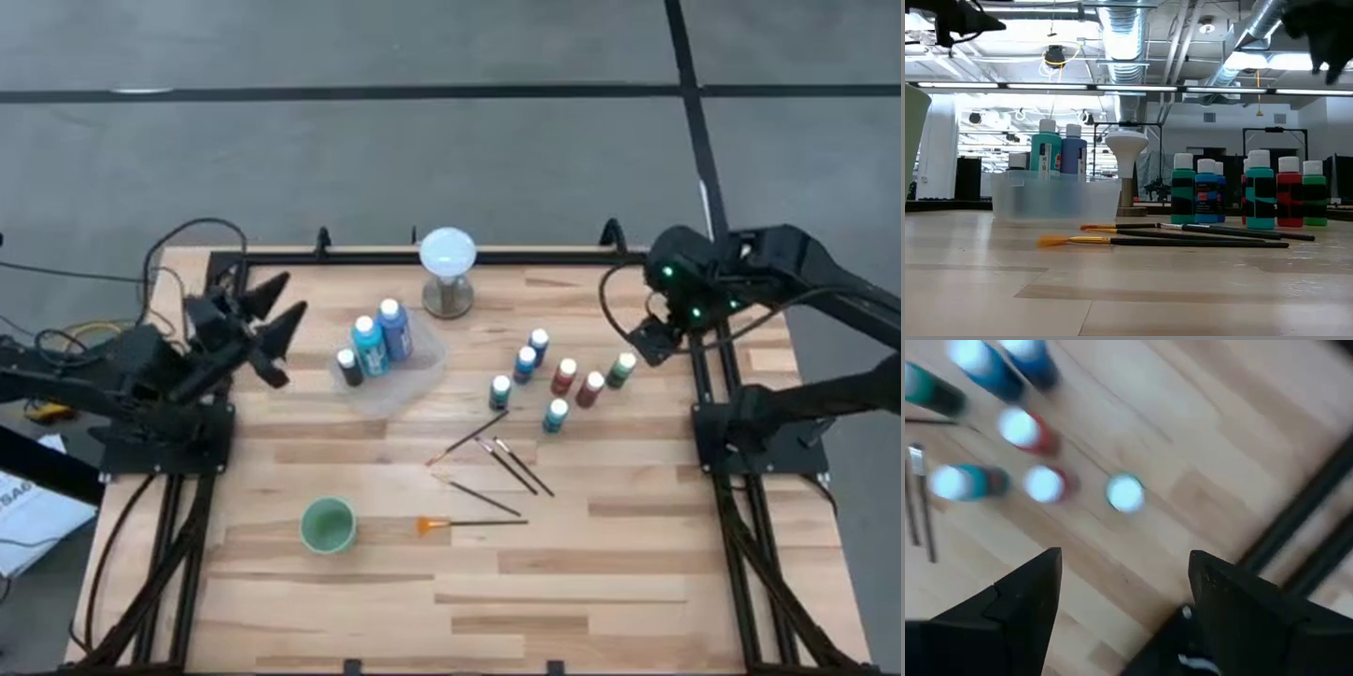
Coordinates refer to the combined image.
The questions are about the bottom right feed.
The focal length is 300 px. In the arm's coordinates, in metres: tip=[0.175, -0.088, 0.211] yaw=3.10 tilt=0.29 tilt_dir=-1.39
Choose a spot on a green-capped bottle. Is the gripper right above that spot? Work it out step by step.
Green-capped bottle: at (1125, 492)
Spot straight below the gripper: (1122, 511)
Error right in the image: about 0.001 m
Error up in the image: about 0.022 m
Image right, in the arm's axes = (cos(yaw), sin(yaw)) = (cos(3.10), sin(3.10)) = (-0.999, 0.042)
Image up, in the arm's axes = (-sin(yaw), cos(yaw)) = (-0.042, -0.999)
Move = error right * image right + error up * image up = 0.001 * (-0.999, 0.042) + 0.022 * (-0.042, -0.999) = (-0.002, -0.022) m
Target = tip + move = (0.175, -0.088) + (-0.002, -0.022) = (0.173, -0.110) m
Distance to move = sqrt((-0.002)^2 + (-0.022)^2) = 0.022 m
Lined up (within 0.02 m)? 0.022 >= 0.02, so no
